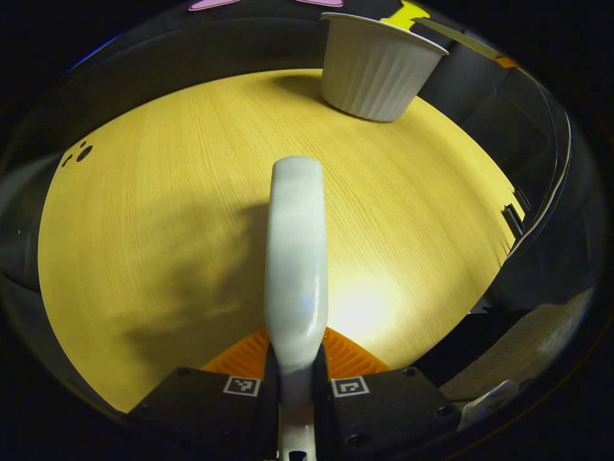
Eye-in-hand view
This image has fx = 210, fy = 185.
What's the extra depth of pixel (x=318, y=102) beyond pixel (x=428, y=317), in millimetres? 119
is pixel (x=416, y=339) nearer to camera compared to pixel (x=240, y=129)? Yes.
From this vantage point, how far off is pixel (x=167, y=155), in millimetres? 223
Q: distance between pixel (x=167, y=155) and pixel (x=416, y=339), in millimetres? 423
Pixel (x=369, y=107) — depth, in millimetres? 279
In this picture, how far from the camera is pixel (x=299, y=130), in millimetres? 273
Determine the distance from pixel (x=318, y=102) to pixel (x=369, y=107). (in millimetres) 98
